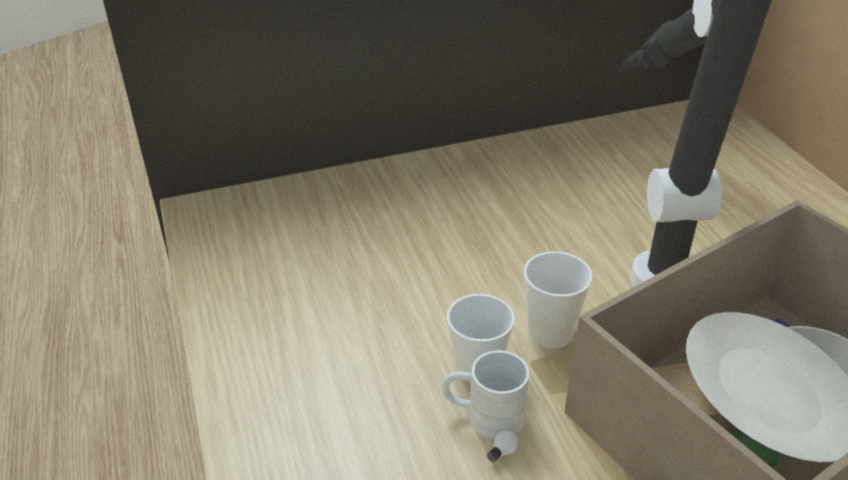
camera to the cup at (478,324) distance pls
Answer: about 114.4 cm
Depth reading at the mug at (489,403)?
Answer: about 101.0 cm
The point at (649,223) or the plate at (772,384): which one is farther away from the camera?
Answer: the point at (649,223)
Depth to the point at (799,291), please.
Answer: about 119.3 cm
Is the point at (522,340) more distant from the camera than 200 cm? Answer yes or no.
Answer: no
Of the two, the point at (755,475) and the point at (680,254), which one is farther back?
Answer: the point at (680,254)
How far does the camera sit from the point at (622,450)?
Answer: about 100.0 cm
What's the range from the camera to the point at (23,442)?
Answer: about 198.1 cm
